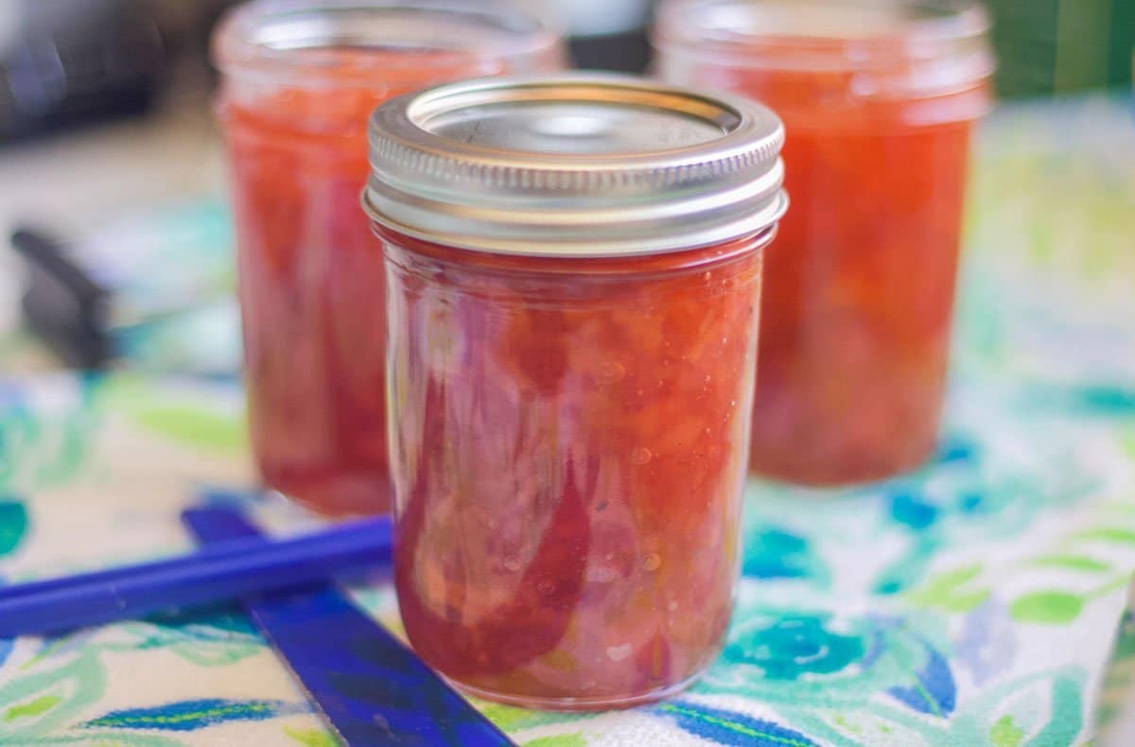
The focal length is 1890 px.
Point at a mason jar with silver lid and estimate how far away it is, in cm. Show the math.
Pixel: (572, 374)
Endpoints: (563, 706), (577, 75)
Span in the image = sqrt((577 - 563)**2 + (706 - 75)**2) = 631 px
Physical span ~ 10.8 cm
Depth = focal length * physical span / span in the image = 1890 * 10.8 / 631 = 32.3 cm
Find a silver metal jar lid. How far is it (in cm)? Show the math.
Pixel: (574, 167)
Endpoints: (370, 164), (782, 170)
Span in the image = sqrt((782 - 370)**2 + (170 - 164)**2) = 412 px
Physical span ~ 6.9 cm
Depth = focal length * physical span / span in the image = 1890 * 6.9 / 412 = 31.7 cm
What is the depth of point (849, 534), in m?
0.397
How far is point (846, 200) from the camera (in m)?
0.402
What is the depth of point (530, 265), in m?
0.308
